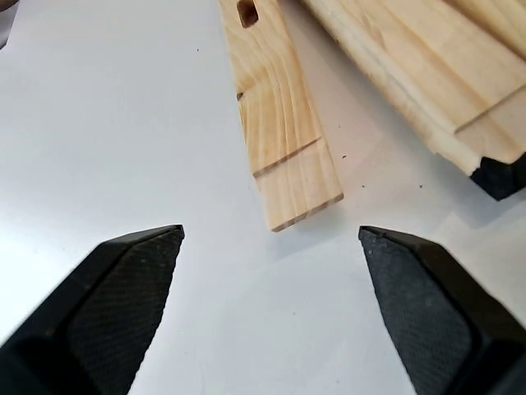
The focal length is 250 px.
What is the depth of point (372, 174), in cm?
11.1
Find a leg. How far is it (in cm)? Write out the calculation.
Position in the image: (275, 123)
Edges: (241, 118), (308, 96)
Size in the image = √((308 - 241)² + (118 - 96)²) = 71 px
Real size ≈ 3.5 cm
Distance from the camera = focal length × real size / size in the image = 250 × 3.5 / 71 = 12.3 cm
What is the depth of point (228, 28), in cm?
15.3
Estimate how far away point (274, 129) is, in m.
0.119
